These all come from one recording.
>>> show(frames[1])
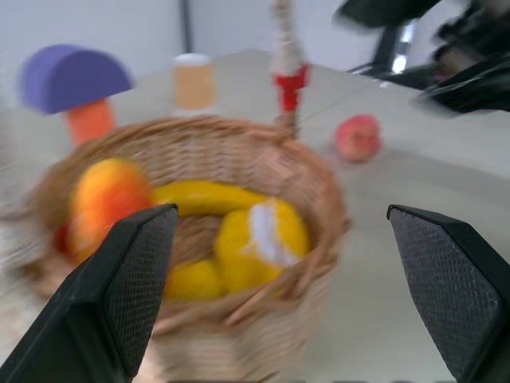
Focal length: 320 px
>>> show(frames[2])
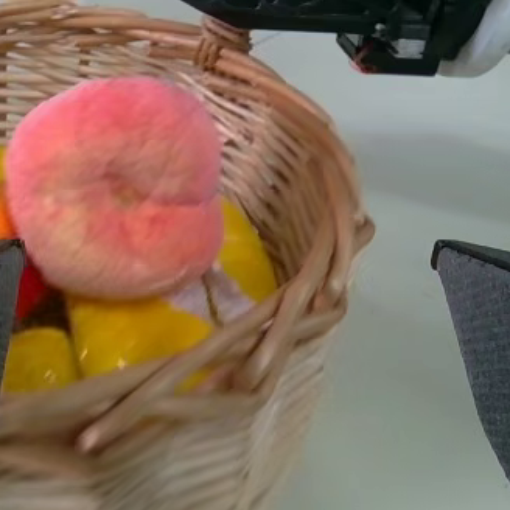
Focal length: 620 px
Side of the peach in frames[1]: right.
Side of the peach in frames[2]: left.
